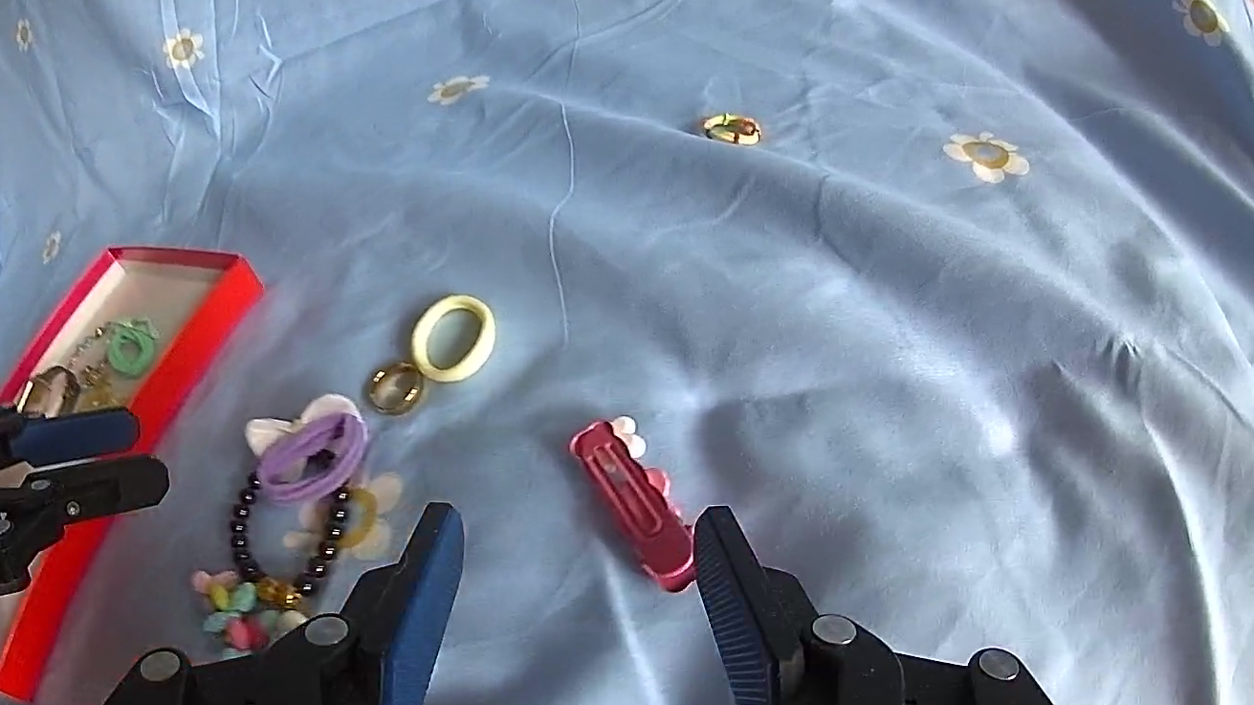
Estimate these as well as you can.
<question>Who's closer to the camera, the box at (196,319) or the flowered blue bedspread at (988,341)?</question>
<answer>flowered blue bedspread</answer>
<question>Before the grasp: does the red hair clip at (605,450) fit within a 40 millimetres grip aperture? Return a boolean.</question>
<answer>true</answer>
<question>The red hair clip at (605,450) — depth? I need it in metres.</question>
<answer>0.177</answer>
